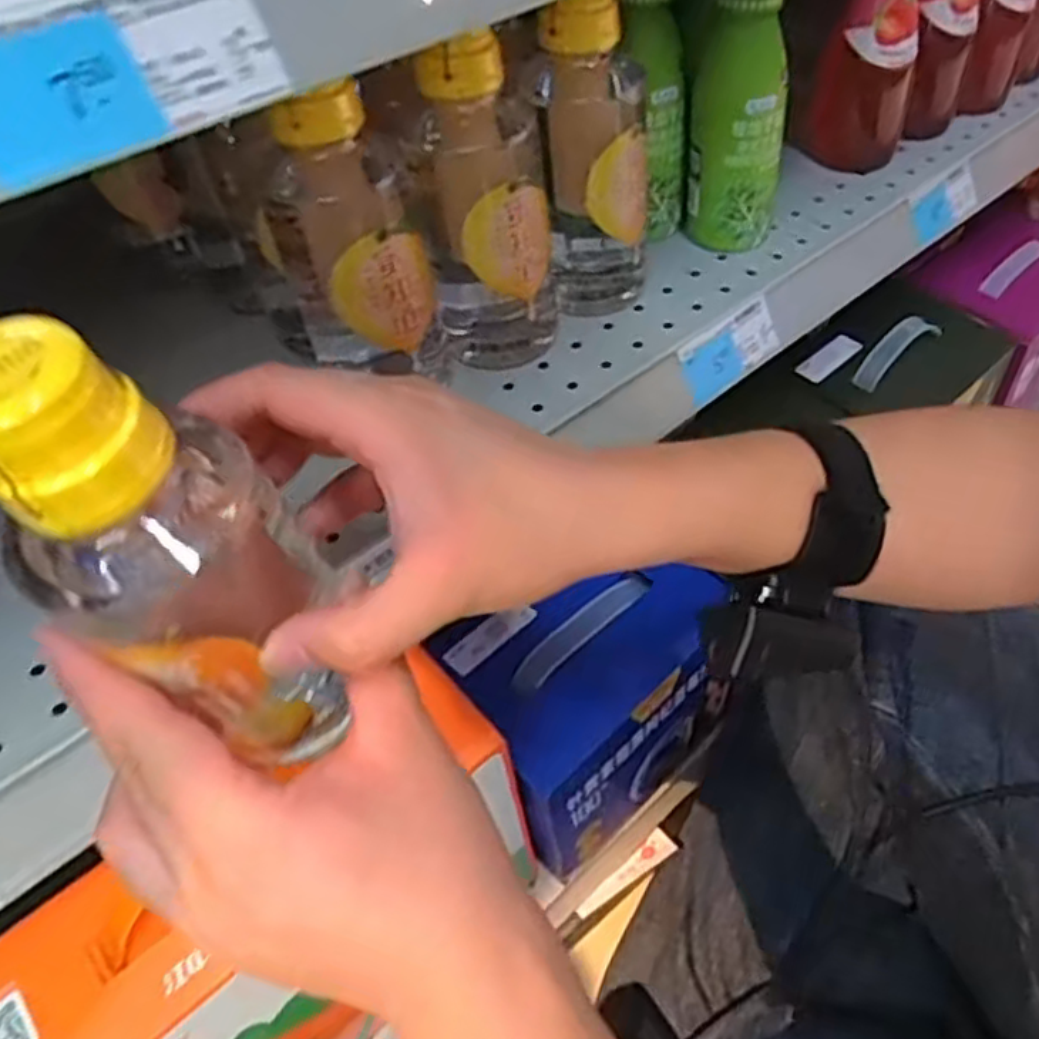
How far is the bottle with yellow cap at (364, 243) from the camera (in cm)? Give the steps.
Edges: (295, 95), (394, 372)
True size ≈ 14.1 cm
Size in pixels = sqrt((394 - 295)^2 + (372 - 95)^2) = 294 px
Focal length ≈ 870 px
Distance = focal length * true size / size in pixels = 870 * 14.1 / 294 = 41.7 cm
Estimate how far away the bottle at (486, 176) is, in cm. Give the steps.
Edges: (453, 37), (518, 365)
True size ≈ 17.3 cm
Size in pixels = sqrt((518 - 453)^2 + (365 - 37)^2) = 334 px
Distance = focal length * true size / size in pixels = 870 * 17.3 / 334 = 45.1 cm
